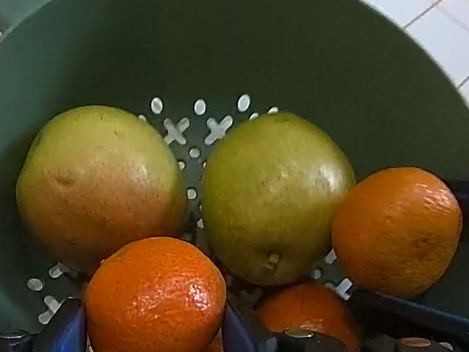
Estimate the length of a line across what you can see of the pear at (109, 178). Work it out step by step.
Physical size: about 6.0 cm
Opposite edges: (20, 218), (172, 151)
Apparent size = sqrt((172 - 20)^2 + (218 - 151)^2) = 166 px
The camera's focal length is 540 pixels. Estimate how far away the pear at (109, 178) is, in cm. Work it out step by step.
Distance = focal length * physical size / apparent size = 540 * 6.0 / 166 = 19.5 cm
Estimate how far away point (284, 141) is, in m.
0.186
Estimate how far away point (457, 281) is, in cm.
16.9
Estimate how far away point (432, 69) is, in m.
0.182
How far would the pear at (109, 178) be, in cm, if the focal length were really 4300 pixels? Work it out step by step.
Distance = focal length * physical size / apparent size = 4300 * 6.0 / 166 = 155.4 cm
